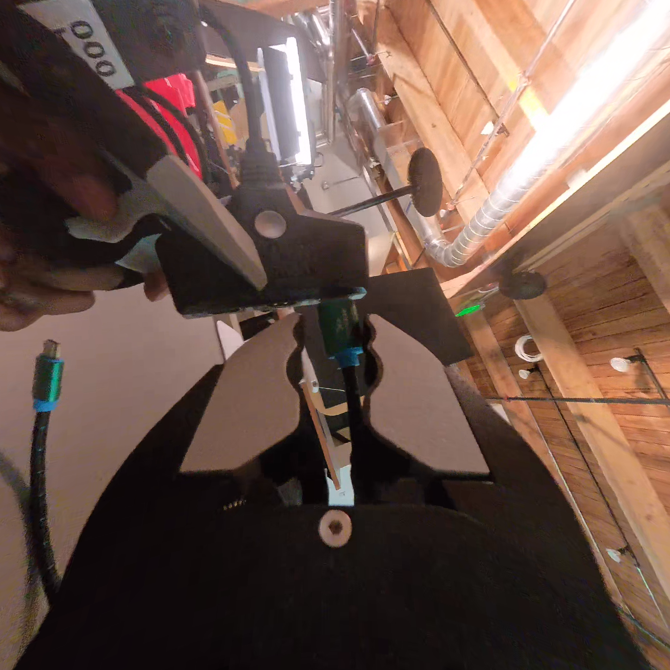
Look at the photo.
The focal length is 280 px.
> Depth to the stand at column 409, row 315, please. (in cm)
74.7 centimeters or so.
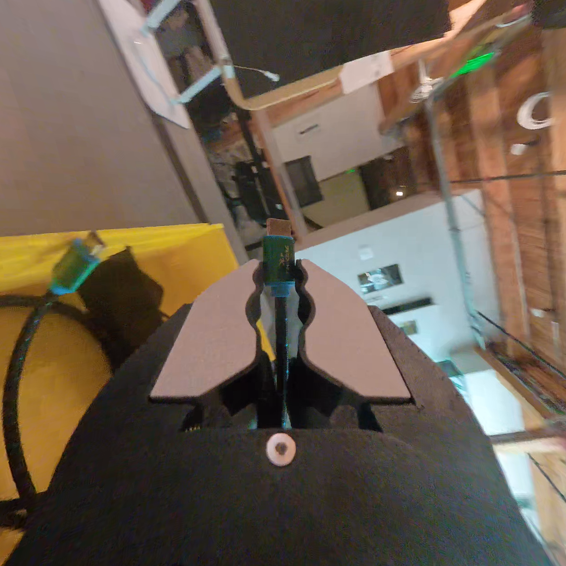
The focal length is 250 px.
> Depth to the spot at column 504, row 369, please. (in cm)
432.5 centimeters or so.
